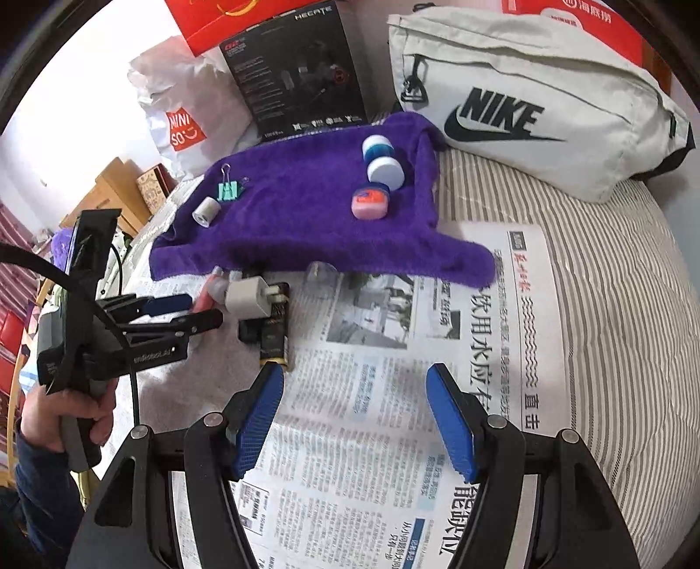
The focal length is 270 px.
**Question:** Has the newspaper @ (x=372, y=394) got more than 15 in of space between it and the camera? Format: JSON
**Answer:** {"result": false}

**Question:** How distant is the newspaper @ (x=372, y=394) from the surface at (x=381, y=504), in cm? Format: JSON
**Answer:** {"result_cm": 7.4}

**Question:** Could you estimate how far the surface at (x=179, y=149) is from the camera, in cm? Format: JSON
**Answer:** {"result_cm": 36.7}

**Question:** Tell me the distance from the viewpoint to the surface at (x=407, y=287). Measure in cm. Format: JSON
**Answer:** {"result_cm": 20.5}

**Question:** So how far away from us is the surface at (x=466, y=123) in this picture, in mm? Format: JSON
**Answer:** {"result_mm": 240}

